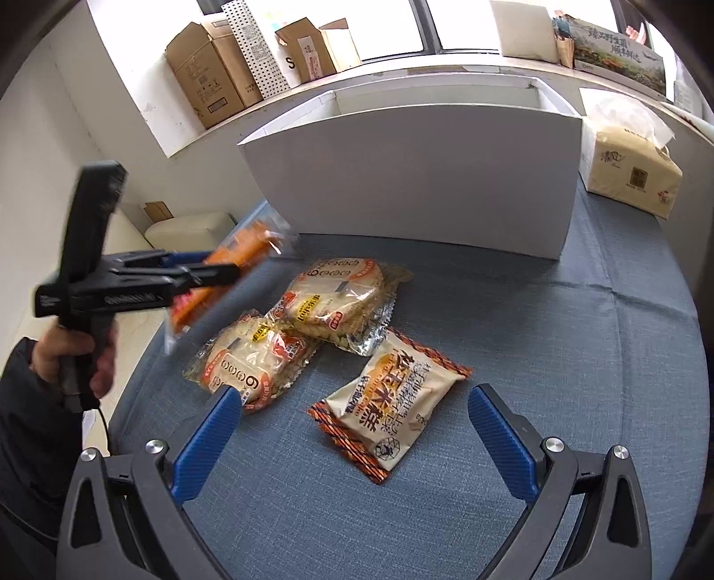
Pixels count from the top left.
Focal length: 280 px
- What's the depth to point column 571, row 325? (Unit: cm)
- About 14.3 cm from the camera.
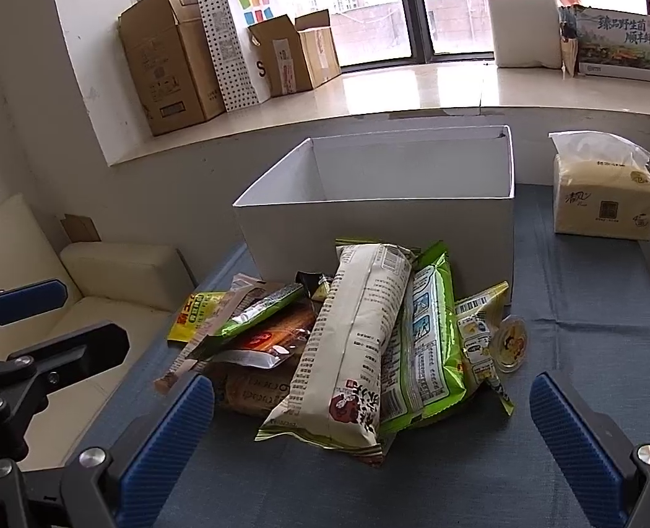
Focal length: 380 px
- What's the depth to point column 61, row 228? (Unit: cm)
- About 121.6 cm from the camera.
